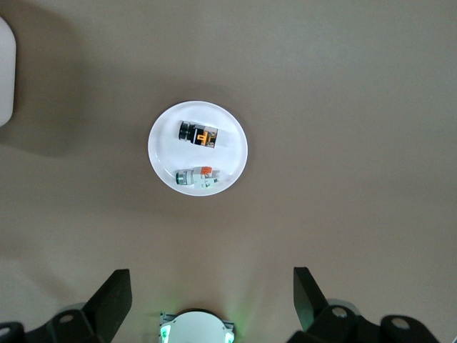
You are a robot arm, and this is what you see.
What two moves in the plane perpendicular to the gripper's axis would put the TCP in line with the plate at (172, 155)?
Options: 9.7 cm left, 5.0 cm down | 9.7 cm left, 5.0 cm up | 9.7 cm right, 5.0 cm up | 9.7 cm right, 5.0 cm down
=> 9.7 cm left, 5.0 cm up
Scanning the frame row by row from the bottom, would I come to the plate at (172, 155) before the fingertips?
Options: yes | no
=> no
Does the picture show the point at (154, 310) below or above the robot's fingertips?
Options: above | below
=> below
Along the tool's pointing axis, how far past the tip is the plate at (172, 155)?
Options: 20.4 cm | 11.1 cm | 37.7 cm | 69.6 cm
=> 37.7 cm
